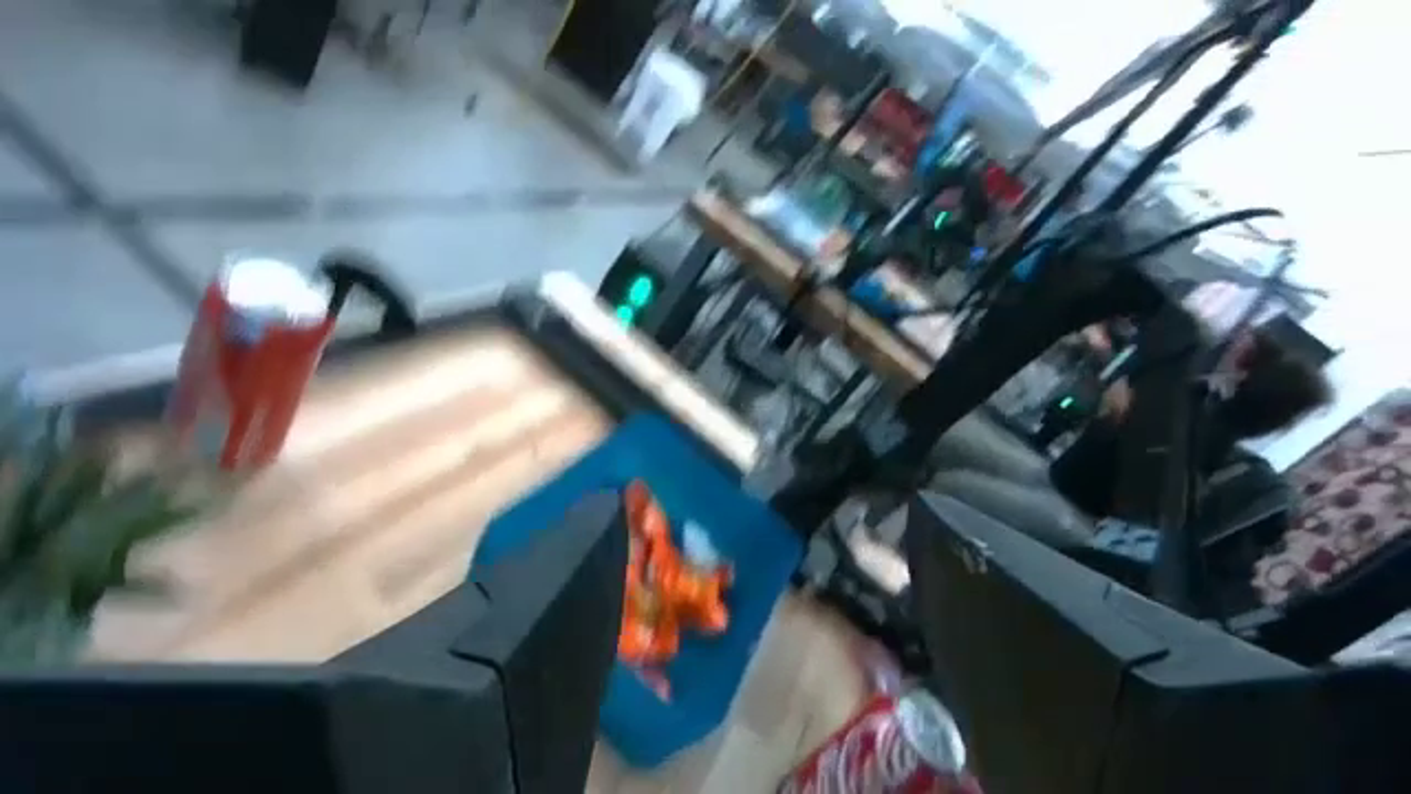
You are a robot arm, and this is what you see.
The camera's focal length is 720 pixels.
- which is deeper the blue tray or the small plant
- The blue tray
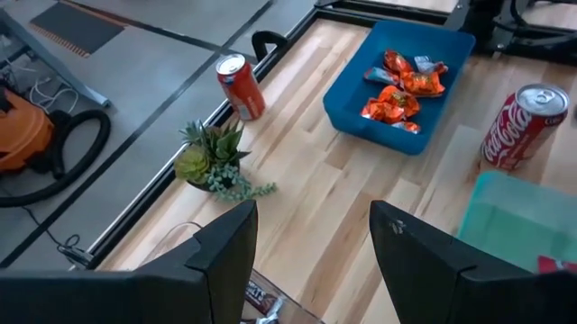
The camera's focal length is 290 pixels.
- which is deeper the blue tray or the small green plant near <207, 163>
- The blue tray
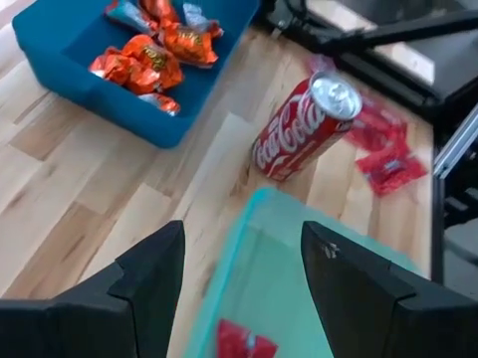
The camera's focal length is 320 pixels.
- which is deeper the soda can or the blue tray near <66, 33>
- The blue tray
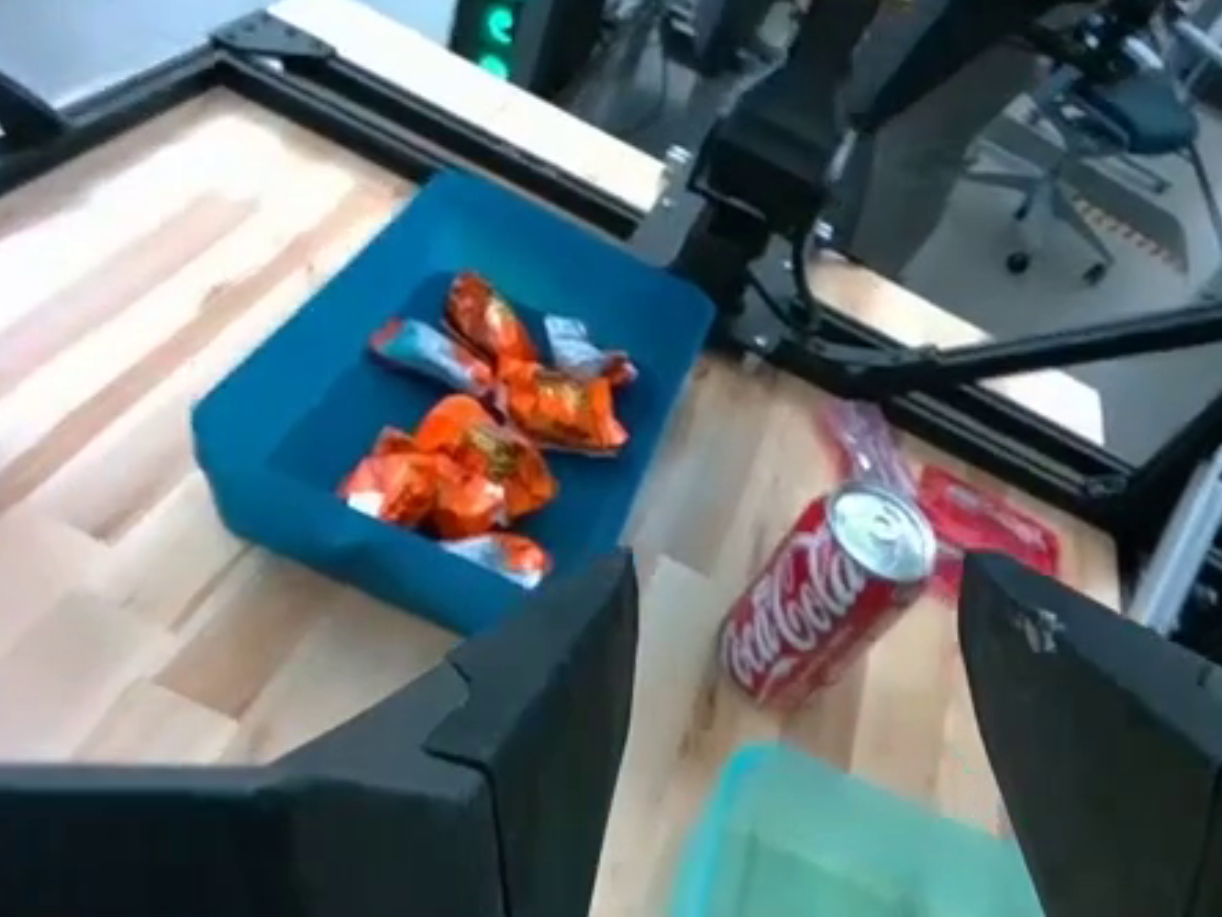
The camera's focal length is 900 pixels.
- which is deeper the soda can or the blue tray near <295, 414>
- The blue tray
